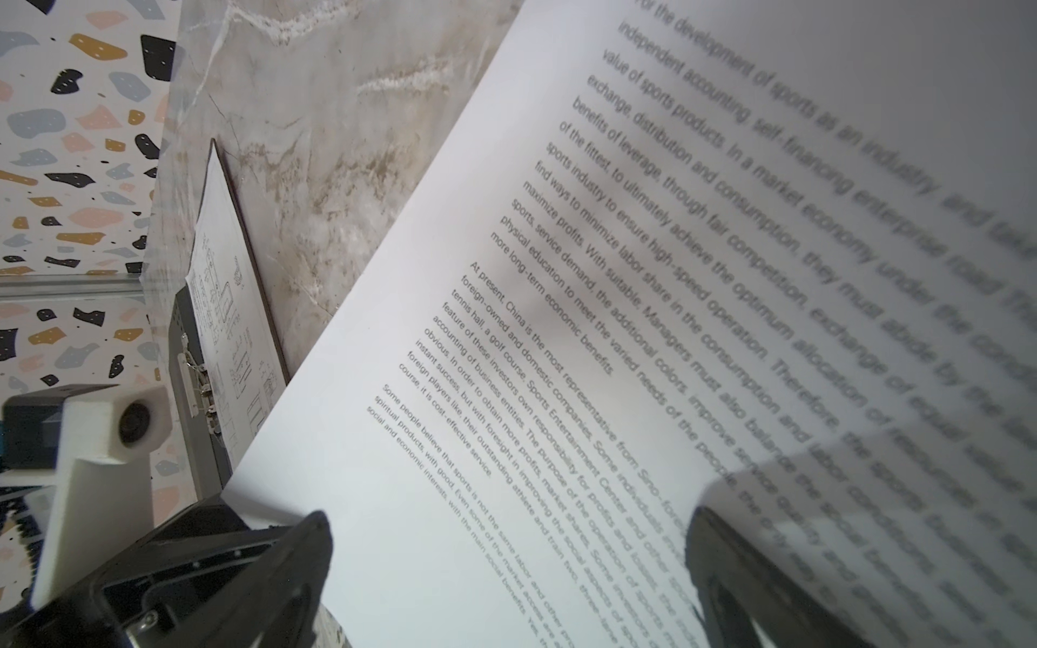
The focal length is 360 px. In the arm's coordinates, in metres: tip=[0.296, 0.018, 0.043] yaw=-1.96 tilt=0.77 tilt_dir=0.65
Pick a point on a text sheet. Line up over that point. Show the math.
Text sheet: at (505, 280)
Where the gripper would land: (570, 476)
Gap right in the picture ≈ -0.026 m
Gap up in the picture ≈ 0.060 m
Picture right, in the arm's axes = (cos(yaw), sin(yaw)) = (cos(-1.96), sin(-1.96)) = (-0.379, -0.925)
Picture up, in the arm's axes = (-sin(yaw), cos(yaw)) = (0.925, -0.379)
Move = gap right * picture right + gap up * picture up = -0.026 * (-0.379, -0.925) + 0.060 * (0.925, -0.379) = (0.065, 0.001) m
Target = tip + move = (0.296, 0.018) + (0.065, 0.001) = (0.361, 0.019) m
Distance to move = sqrt(0.065^2 + 0.001^2) = 0.065 m
Lined up before the move (within 0.02 m)? 0.065 >= 0.02, so no
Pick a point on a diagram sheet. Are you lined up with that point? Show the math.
Diagram sheet: at (224, 291)
Where the gripper would land: (570, 476)
Gap right in the picture ≈ -0.372 m
Gap up in the picture ≈ 0.051 m
Picture right, in the arm's axes = (cos(yaw), sin(yaw)) = (cos(-1.96), sin(-1.96)) = (-0.379, -0.925)
Picture up, in the arm's axes = (-sin(yaw), cos(yaw)) = (0.925, -0.379)
Move = gap right * picture right + gap up * picture up = -0.372 * (-0.379, -0.925) + 0.051 * (0.925, -0.379) = (0.188, 0.325) m
Target = tip + move = (0.296, 0.018) + (0.188, 0.325) = (0.484, 0.343) m
Distance to move = sqrt(0.188^2 + 0.325^2) = 0.375 m
Lined up (within 0.02 m)? 0.375 >= 0.02, so no
